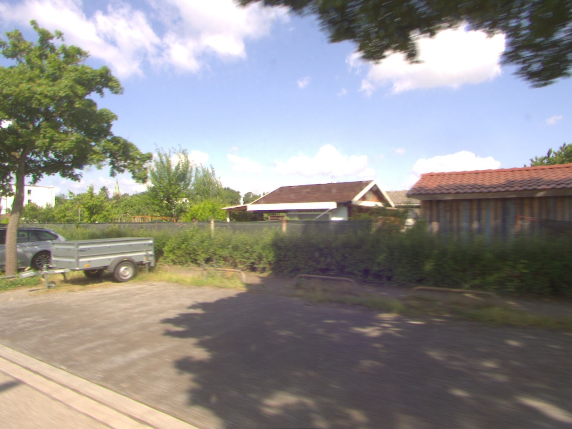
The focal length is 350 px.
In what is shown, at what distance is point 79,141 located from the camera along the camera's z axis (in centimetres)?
892

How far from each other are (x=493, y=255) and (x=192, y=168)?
15.5 m

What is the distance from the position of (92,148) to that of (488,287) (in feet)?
33.9

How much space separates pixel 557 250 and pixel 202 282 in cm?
788

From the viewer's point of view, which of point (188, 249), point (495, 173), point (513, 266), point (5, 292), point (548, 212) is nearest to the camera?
point (513, 266)

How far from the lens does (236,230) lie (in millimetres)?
12406

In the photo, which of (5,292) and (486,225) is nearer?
(5,292)

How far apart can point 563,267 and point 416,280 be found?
2.95 m

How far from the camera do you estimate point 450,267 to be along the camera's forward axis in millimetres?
7712

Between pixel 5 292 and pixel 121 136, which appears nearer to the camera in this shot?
pixel 5 292

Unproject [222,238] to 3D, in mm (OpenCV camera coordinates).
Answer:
(-2098, 779, 11828)

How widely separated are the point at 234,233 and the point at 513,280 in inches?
335

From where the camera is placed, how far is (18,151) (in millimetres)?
10705

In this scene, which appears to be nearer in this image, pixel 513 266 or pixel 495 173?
pixel 513 266

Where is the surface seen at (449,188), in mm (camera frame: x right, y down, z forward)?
(4938, -760, 10332)

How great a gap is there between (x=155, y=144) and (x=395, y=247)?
15082 mm

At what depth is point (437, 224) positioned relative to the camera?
10398 millimetres

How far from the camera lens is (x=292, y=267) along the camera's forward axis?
1007 centimetres

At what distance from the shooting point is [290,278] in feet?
32.7

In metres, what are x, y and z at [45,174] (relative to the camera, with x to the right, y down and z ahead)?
(-6.81, -1.10, 10.39)

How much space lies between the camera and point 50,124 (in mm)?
8733

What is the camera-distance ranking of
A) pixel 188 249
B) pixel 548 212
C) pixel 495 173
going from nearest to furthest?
pixel 548 212 → pixel 495 173 → pixel 188 249

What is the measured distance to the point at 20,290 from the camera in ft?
27.6
